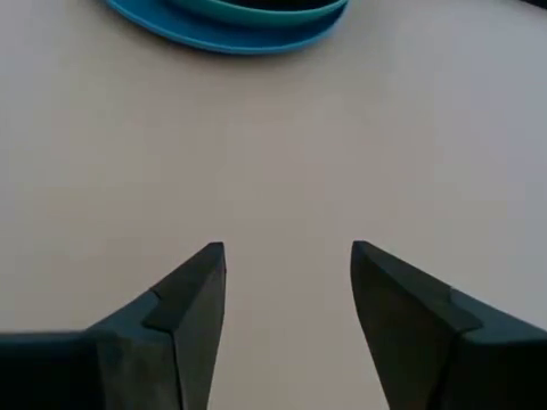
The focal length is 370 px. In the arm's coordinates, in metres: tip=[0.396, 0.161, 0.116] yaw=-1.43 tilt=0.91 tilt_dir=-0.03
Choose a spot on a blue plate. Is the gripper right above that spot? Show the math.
Blue plate: at (172, 27)
Where the gripper would land: (225, 340)
Gap right in the image ≈ -0.052 m
Gap up in the image ≈ 0.214 m
Image right, in the arm's axes = (cos(yaw), sin(yaw)) = (cos(-1.43), sin(-1.43)) = (0.140, -0.990)
Image up, in the arm's axes = (-sin(yaw), cos(yaw)) = (0.990, 0.140)
Move = gap right × image right + gap up × image up = -0.052 × (0.140, -0.990) + 0.214 × (0.990, 0.140) = (0.205, 0.081) m
New position = tip + move = (0.396, 0.161) + (0.205, 0.081) = (0.601, 0.242) m
Distance to move = √(0.205² + 0.081²) = 0.220 m
Lined up (within 0.02 m)? 0.220 ≥ 0.02, so no
